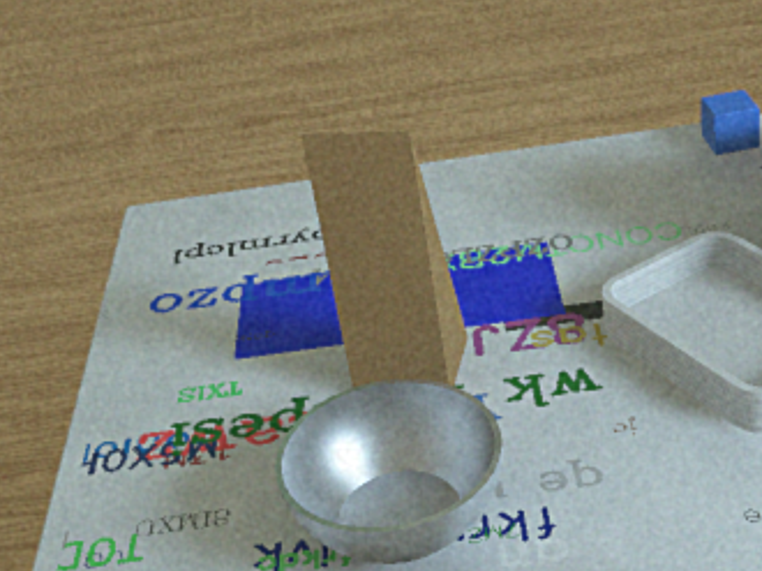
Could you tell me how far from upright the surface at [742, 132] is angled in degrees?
0

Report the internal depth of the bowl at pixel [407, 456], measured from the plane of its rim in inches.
1.5

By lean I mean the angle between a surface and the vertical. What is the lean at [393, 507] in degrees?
90

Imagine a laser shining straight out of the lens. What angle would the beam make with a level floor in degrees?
33

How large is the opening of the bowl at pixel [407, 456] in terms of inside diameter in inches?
3.7

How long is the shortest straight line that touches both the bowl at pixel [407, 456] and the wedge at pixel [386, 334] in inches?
1.5

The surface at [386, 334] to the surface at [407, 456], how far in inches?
2.6

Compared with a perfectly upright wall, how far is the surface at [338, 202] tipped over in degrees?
0

